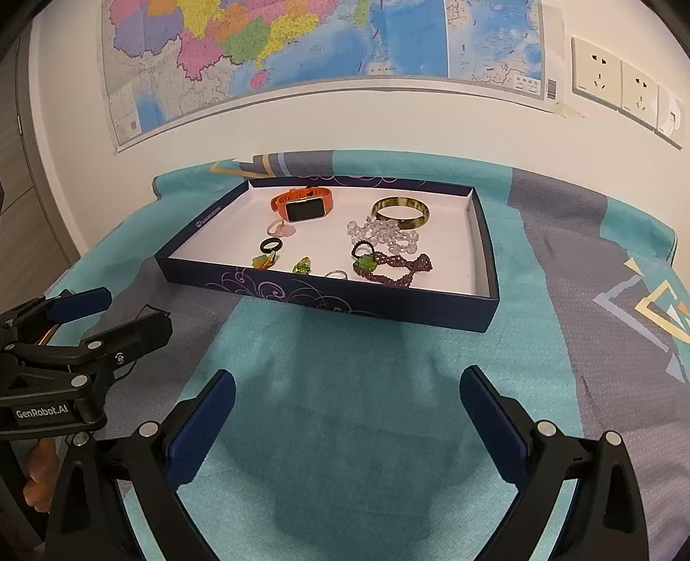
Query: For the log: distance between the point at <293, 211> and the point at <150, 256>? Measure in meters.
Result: roughly 0.194m
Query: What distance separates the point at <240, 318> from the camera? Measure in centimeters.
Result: roughly 19.9cm
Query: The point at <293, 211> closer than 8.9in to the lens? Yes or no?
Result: no
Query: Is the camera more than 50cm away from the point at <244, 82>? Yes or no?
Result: no
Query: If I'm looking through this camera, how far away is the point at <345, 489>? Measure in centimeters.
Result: roughly 10.5cm
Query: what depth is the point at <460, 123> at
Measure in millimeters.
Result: roughly 304mm
